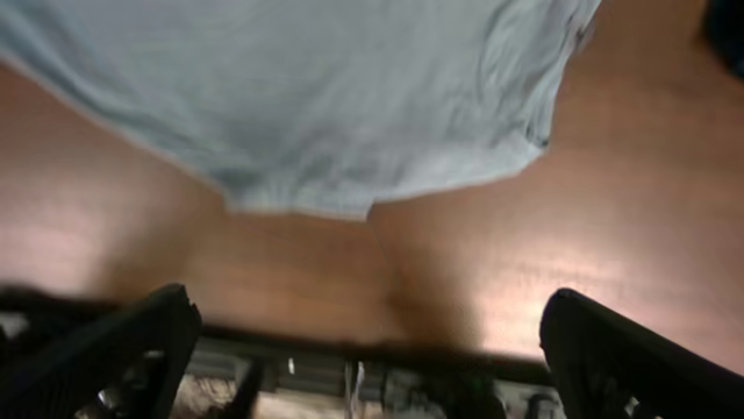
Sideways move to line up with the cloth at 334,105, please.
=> left: 3.5 cm
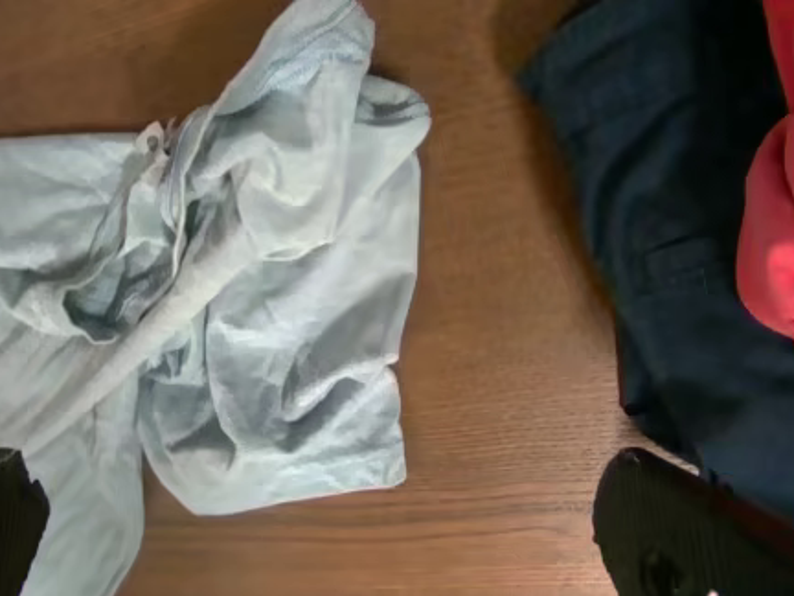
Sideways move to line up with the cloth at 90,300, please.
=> left: 11.4 cm
